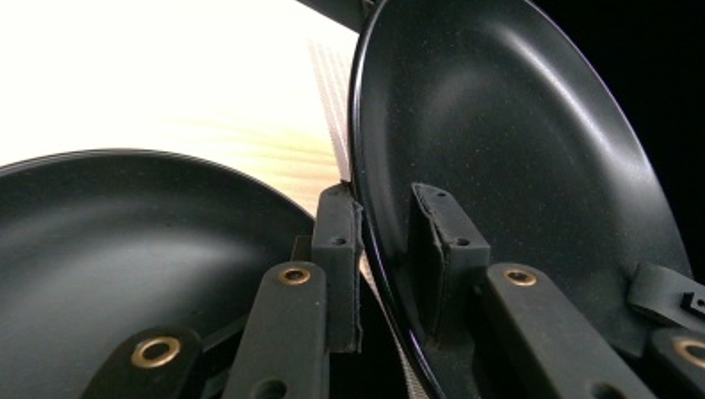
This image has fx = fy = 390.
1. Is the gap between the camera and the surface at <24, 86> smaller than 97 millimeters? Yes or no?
No
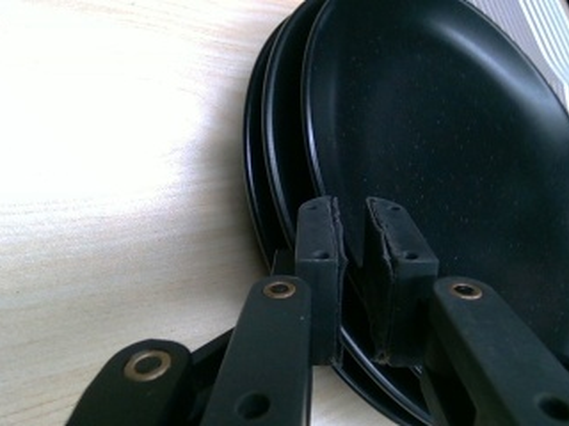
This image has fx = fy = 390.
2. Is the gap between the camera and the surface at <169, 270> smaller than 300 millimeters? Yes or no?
Yes
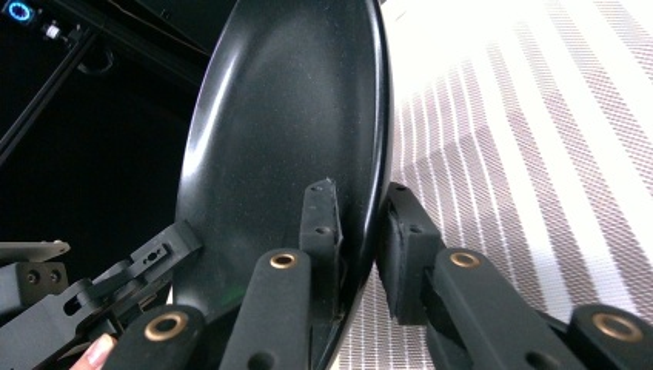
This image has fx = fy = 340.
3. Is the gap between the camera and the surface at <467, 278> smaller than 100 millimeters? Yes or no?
Yes
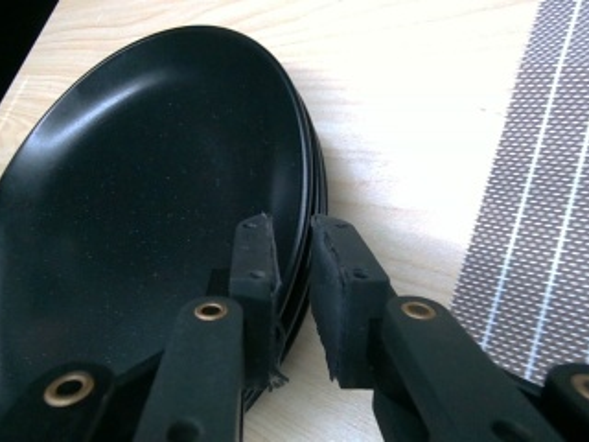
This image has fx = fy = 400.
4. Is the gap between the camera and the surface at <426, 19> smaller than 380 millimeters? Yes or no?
Yes
